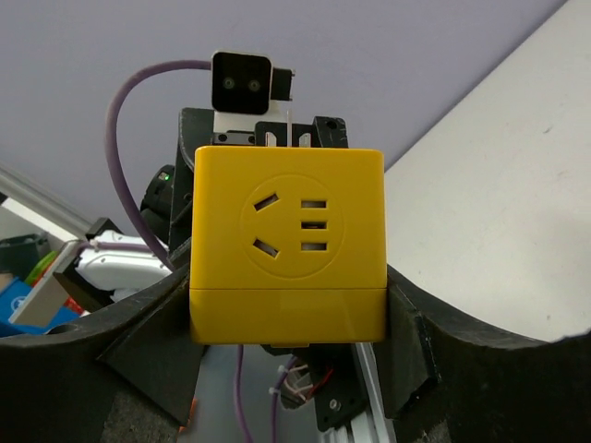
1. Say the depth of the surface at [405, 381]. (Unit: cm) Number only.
9.1
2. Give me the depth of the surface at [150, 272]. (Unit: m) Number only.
0.402
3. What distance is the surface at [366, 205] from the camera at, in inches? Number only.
4.2
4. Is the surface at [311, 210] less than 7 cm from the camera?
no
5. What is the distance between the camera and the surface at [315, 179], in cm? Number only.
10.7
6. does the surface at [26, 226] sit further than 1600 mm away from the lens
yes
